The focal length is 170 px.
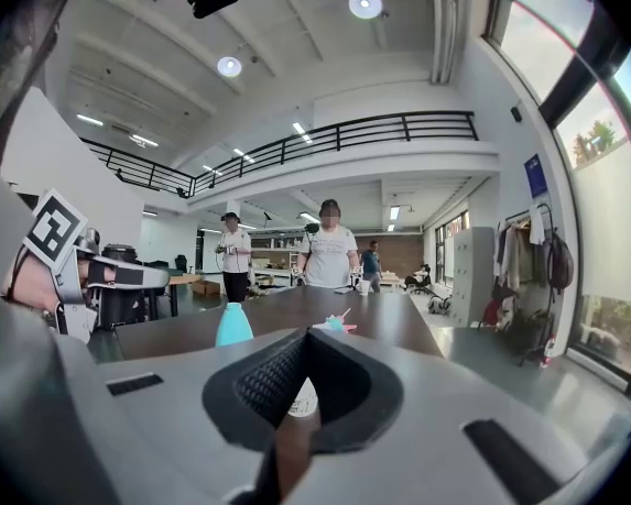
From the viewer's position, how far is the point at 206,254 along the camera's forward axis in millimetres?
6148

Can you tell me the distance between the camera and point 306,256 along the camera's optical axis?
1740 mm

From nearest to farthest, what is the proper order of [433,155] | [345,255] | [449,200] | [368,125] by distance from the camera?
[345,255], [433,155], [368,125], [449,200]

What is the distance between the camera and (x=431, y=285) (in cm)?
521.6

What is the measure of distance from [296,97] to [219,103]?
3.12 m

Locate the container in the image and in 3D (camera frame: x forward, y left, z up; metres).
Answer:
(235, 325), at (0.261, 0.141, -0.130)

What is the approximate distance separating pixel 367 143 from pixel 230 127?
14.287 ft

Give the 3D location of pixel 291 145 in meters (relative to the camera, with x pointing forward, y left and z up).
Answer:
(3.254, 0.521, 2.369)

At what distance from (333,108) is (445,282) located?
5816 millimetres

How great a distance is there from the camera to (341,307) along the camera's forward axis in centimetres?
76.5

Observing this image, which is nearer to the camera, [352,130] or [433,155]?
[433,155]

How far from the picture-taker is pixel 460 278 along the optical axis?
8.254 feet

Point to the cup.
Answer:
(302,397)

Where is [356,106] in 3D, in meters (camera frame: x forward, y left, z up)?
(2.730, -0.887, 3.053)

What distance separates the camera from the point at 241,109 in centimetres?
385.7

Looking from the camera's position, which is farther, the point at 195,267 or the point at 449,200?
the point at 195,267

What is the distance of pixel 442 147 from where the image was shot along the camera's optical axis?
188.5 cm

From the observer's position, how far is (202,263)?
6090 millimetres

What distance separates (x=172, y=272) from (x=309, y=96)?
4.76m
